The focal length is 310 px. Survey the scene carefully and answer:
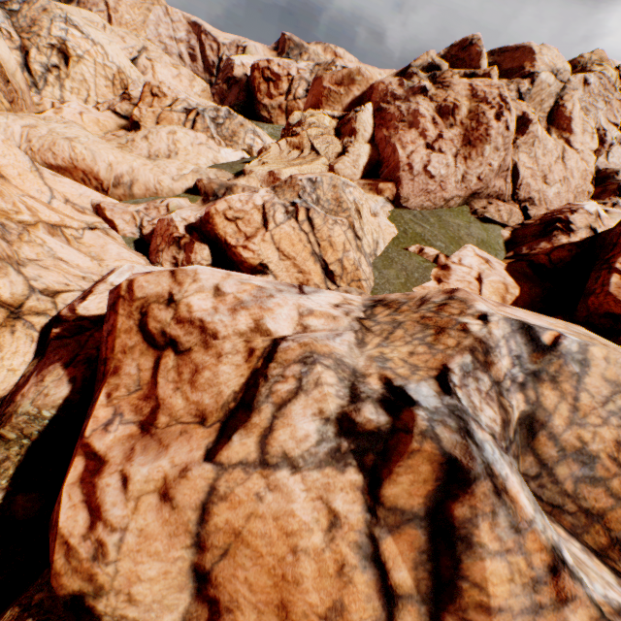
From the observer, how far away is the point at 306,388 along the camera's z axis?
4.21m

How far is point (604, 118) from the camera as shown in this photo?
2002 cm

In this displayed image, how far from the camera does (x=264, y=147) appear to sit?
15836mm

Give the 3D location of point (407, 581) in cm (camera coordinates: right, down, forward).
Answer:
(104, 292, 335)

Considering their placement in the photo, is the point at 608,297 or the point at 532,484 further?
the point at 608,297

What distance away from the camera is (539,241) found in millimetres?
12945

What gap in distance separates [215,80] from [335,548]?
94587 mm

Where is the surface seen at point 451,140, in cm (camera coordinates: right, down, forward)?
(639, -771, 1405)

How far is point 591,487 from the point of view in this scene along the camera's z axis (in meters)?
4.05

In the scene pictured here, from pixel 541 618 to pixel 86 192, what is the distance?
16070mm

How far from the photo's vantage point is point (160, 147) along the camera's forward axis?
15195 mm

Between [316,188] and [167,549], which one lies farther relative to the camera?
[316,188]

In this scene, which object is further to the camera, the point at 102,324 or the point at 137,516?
the point at 102,324

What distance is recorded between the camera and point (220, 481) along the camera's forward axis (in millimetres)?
3803

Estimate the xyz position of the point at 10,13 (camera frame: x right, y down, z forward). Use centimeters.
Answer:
(-3316, -3284, 3428)

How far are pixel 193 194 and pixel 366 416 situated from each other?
12.9 meters

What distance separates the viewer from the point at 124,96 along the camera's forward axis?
32.8 meters

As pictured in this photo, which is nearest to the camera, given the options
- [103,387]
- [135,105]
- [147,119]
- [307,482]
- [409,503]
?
[409,503]

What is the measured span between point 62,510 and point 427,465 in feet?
15.0

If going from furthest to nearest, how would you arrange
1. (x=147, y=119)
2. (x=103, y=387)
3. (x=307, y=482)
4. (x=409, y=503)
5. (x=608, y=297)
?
(x=147, y=119), (x=608, y=297), (x=103, y=387), (x=307, y=482), (x=409, y=503)

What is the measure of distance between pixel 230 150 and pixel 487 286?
15547mm

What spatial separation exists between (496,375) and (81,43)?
53618mm

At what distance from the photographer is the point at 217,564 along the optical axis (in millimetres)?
3590
